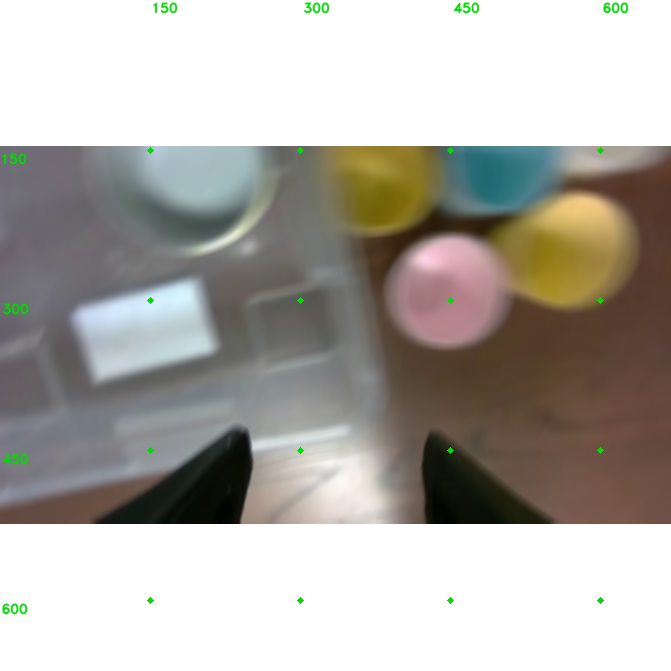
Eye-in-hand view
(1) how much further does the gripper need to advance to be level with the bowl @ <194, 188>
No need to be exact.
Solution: 245 mm.
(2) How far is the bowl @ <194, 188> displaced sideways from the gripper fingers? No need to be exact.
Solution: Left by 121 mm.
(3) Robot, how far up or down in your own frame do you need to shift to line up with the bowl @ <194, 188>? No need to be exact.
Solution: Up by 64 mm.
